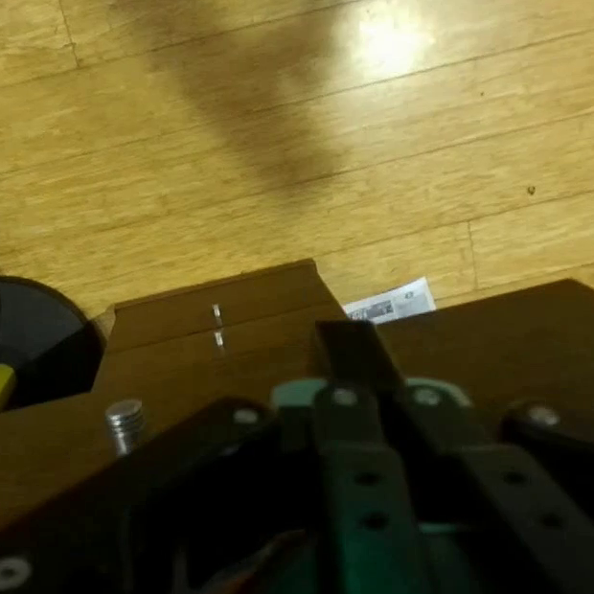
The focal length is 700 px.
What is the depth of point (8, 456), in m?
0.242
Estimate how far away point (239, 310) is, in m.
1.084
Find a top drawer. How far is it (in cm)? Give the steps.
Location: (278, 290)
Edges: (113, 327), (321, 281)
Apparent span = sqrt((321 - 113)^2 + (327 - 281)^2) = 213 px
Real span ≈ 34.6 cm
Depth = focal length * real span / apparent span = 700 * 34.6 / 213 = 113.7 cm
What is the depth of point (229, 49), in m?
1.161
